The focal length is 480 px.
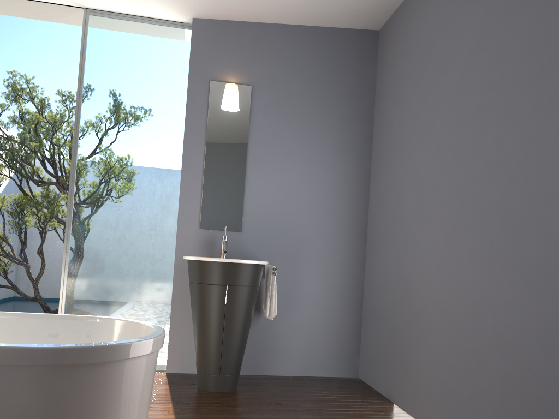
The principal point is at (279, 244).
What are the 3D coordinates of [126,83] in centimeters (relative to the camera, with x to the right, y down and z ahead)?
(-130, -137, 411)

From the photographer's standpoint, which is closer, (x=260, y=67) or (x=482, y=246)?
(x=482, y=246)

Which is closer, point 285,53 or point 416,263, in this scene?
point 416,263

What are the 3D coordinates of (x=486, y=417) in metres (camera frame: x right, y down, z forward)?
(1.05, 0.88, 2.45)

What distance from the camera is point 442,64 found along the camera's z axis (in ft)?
10.4

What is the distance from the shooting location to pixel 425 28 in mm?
3468

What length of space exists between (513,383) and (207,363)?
6.73 feet

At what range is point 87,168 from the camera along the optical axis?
13.2 ft

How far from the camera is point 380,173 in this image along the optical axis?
412 centimetres

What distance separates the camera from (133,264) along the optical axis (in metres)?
4.08

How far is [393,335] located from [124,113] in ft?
9.37

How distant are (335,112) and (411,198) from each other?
126 centimetres

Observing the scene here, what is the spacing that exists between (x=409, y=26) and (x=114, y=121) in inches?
99.0

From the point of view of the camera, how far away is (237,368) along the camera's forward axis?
11.7 feet

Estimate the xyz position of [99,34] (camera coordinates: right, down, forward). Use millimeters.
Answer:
(-1520, -1779, 4080)

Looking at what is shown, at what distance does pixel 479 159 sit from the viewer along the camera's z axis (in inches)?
106

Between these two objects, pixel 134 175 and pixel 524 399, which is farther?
pixel 134 175

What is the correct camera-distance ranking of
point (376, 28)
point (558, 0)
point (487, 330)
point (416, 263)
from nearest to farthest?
point (558, 0) < point (487, 330) < point (416, 263) < point (376, 28)

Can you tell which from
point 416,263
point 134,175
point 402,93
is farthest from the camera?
point 134,175

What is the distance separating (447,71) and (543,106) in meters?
1.03

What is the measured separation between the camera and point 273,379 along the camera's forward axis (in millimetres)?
4010

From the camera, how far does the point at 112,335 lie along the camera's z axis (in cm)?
238

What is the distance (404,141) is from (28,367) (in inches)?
118
